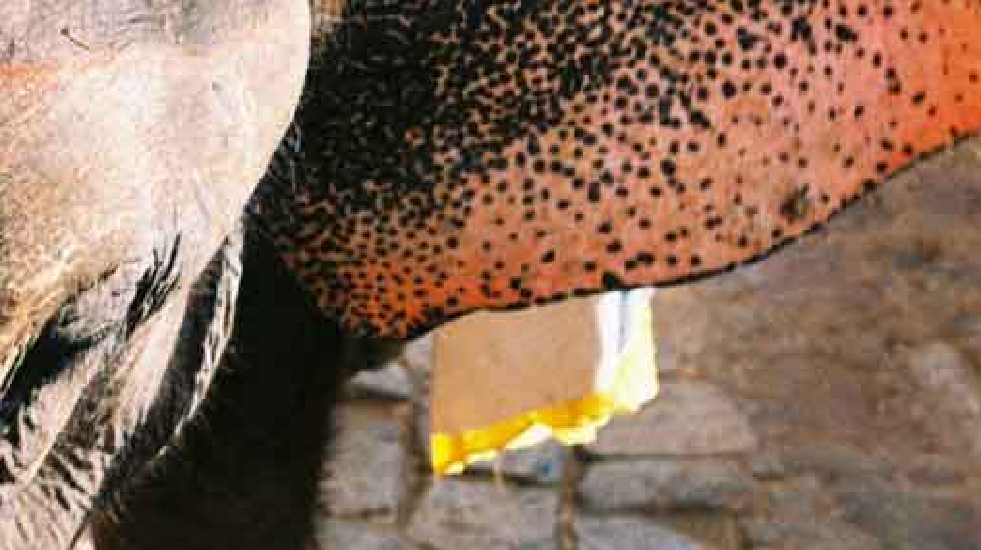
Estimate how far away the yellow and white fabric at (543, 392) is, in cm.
223.6
